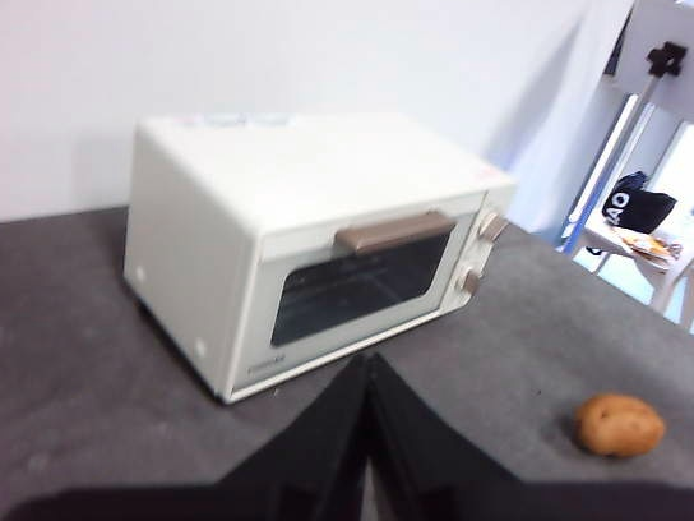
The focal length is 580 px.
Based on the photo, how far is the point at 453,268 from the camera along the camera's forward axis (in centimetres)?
67.4

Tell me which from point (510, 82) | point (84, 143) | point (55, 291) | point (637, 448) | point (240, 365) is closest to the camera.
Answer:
point (240, 365)

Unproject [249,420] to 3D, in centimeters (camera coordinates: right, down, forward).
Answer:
(-9.0, 14.8, 54.2)

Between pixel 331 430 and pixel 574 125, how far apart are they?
5.569ft

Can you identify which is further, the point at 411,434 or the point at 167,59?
the point at 167,59

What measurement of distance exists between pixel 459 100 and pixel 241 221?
85.5 centimetres

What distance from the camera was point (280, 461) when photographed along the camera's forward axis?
0.085 metres

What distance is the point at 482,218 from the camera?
2.120 ft

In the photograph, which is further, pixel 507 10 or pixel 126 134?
pixel 507 10

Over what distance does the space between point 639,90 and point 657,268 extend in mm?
829

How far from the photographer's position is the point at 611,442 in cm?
58.4

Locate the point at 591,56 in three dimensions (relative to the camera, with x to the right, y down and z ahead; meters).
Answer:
(0.623, -0.520, 1.461)

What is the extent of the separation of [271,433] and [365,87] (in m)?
0.644

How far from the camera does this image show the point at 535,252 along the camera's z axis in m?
0.990

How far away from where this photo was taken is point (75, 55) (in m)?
0.663

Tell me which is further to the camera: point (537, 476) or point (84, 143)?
point (84, 143)

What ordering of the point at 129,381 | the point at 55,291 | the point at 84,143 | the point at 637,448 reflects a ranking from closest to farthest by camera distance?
1. the point at 129,381
2. the point at 637,448
3. the point at 55,291
4. the point at 84,143

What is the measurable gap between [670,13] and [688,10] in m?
0.041

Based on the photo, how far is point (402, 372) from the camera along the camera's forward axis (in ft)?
2.125

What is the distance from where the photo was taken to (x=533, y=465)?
22.63 inches

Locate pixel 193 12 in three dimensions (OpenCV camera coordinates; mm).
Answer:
(-188, -304, 717)

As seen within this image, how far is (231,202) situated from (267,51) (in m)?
0.437

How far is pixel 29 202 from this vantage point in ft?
2.376
